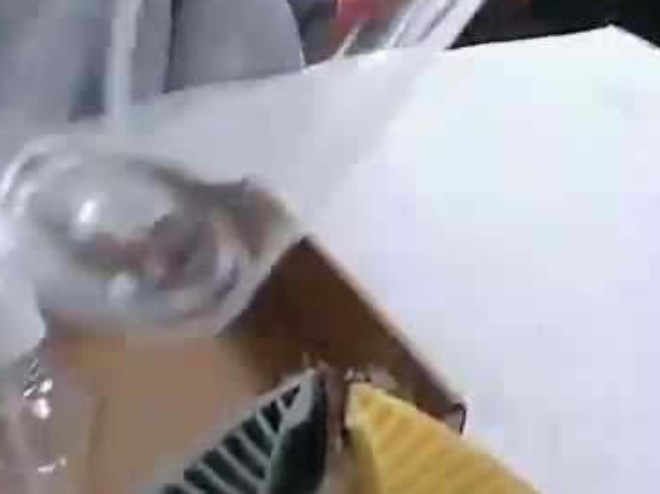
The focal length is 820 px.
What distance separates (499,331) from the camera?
373 millimetres

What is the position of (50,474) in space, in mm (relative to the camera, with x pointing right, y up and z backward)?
(-76, -62, -232)

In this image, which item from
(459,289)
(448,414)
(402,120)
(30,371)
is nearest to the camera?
(30,371)

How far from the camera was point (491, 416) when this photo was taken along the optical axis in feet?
1.089

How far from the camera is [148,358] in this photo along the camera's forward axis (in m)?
0.348

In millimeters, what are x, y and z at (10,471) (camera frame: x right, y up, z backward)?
(-86, -60, -230)

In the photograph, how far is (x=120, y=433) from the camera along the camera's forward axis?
0.316m

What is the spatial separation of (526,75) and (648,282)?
0.244 meters

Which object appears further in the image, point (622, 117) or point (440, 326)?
point (622, 117)

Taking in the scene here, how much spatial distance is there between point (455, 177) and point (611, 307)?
0.131 meters

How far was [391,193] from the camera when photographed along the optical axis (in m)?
0.460

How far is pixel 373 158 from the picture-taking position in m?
0.488

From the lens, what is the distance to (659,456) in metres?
0.318

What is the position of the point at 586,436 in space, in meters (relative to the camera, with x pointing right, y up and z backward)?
(0.103, -0.076, -0.325)

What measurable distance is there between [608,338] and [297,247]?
0.149 meters

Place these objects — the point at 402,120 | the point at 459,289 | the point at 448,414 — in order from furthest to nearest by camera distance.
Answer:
the point at 402,120
the point at 459,289
the point at 448,414

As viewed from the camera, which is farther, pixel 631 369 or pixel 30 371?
pixel 631 369

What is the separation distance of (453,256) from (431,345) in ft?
0.228

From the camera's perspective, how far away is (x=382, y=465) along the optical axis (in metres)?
0.108

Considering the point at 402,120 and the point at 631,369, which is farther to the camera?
the point at 402,120

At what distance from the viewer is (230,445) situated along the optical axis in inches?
4.26

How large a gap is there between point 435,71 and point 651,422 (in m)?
0.336

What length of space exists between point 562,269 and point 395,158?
0.129m
